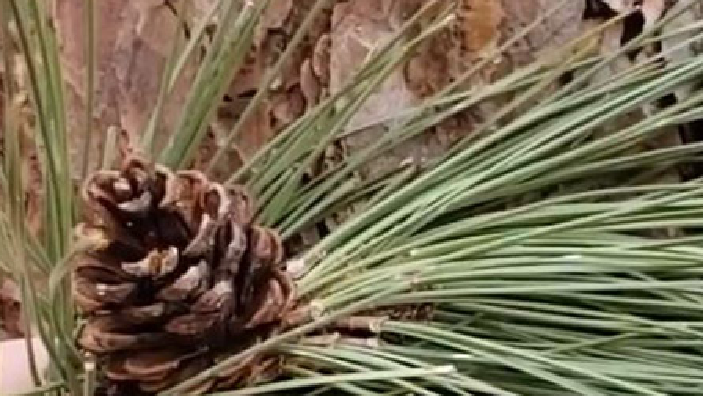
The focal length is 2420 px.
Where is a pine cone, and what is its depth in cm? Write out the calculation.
Location: (174, 277)
Edge pixels: (126, 164), (223, 387)
Span in the image = √((223 - 126)² + (387 - 164)²) = 243 px
True span ≈ 4.3 cm
Distance = focal length × true span / span in the image = 2420 × 4.3 / 243 = 42.8 cm
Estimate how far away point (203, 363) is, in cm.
44.5
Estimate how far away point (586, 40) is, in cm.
47.9
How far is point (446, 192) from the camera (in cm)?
47.1
